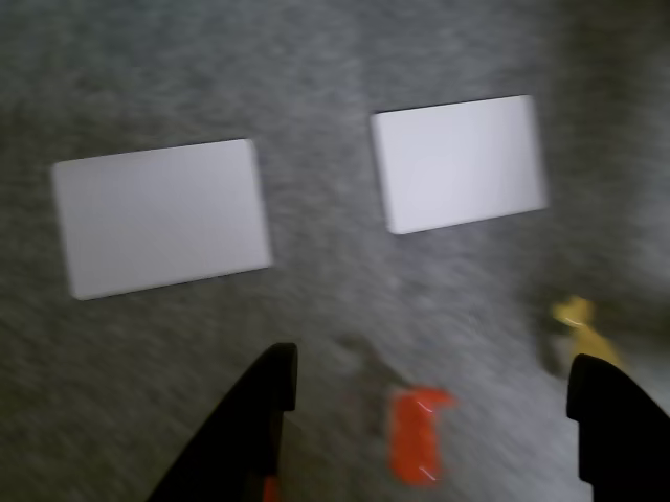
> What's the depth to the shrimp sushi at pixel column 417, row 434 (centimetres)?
23.6
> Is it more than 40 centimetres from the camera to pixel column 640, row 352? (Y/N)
N
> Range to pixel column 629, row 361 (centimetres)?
26.3
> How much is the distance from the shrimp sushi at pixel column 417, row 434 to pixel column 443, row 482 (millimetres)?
38
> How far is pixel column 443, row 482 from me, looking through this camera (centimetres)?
24.0
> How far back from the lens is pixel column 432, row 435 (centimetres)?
23.8
